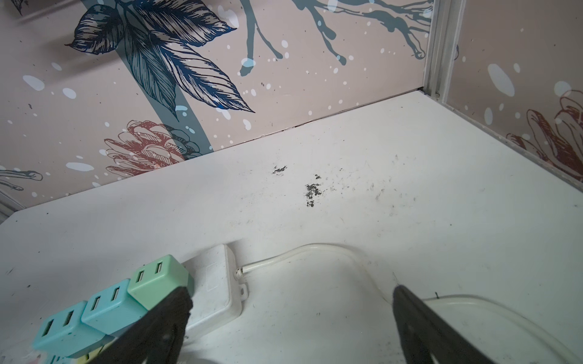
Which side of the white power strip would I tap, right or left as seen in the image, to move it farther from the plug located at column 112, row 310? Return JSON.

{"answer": "left"}

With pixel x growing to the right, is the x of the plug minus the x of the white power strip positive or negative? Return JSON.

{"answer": "negative"}

